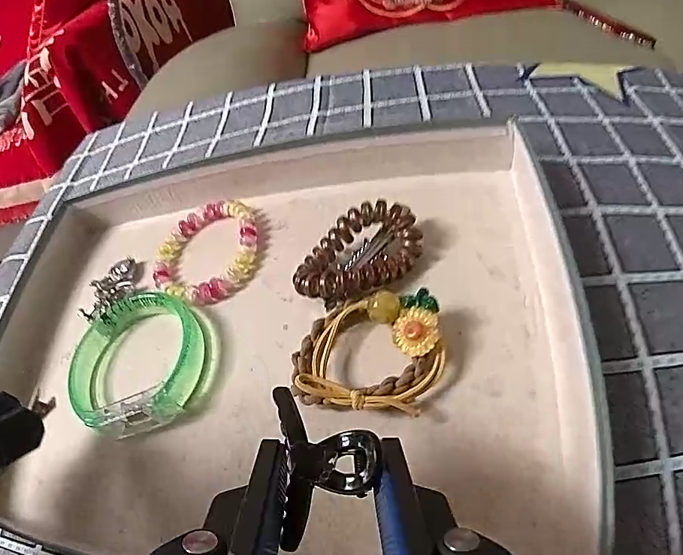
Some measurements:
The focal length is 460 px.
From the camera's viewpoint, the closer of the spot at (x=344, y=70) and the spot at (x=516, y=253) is the spot at (x=516, y=253).
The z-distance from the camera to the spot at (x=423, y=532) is 3.0 inches.
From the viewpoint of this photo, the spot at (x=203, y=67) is 23.1 inches away.
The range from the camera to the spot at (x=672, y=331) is 6.3 inches.
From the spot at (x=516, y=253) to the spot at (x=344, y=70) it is 19.3 inches.
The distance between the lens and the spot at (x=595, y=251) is 7.7 inches.
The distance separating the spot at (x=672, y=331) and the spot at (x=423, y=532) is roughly 6.1 inches.
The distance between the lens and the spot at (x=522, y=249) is 7.9 inches.
